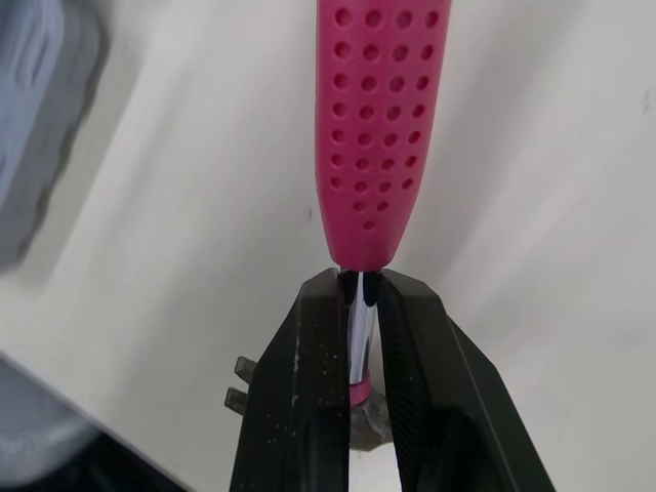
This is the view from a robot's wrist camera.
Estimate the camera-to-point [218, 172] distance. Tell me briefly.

It's roughly 5.6 inches from the lens.

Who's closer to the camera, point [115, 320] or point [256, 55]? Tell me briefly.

I'd say point [256, 55].

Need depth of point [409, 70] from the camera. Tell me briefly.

Estimated at 2.5 inches.

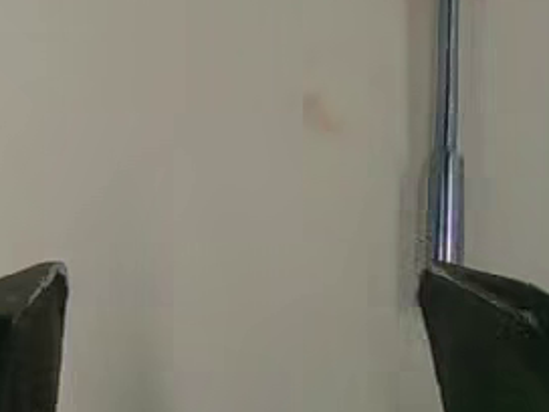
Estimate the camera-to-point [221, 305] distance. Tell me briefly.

It's roughly 6.5 inches from the lens.

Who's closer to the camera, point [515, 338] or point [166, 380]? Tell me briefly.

I'd say point [515, 338].

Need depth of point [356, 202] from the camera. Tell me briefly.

Estimated at 7.1 inches.

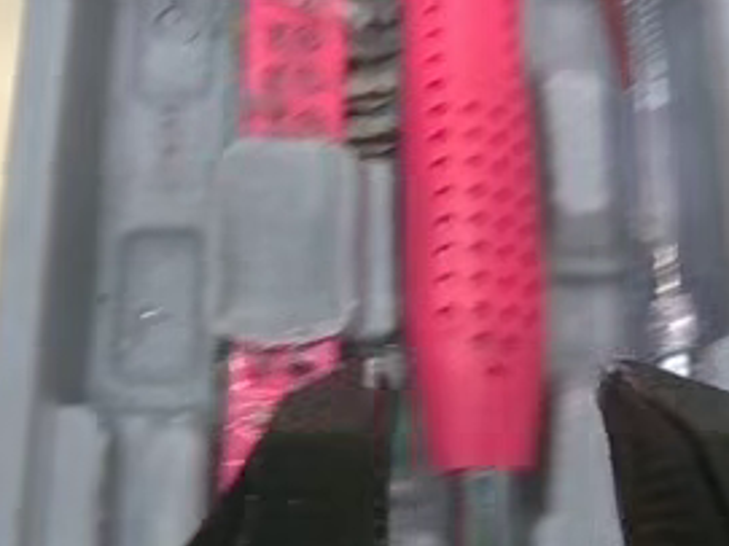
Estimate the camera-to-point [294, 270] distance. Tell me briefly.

It's roughly 6.2 inches from the lens.

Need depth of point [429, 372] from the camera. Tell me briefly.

Estimated at 6.0 inches.

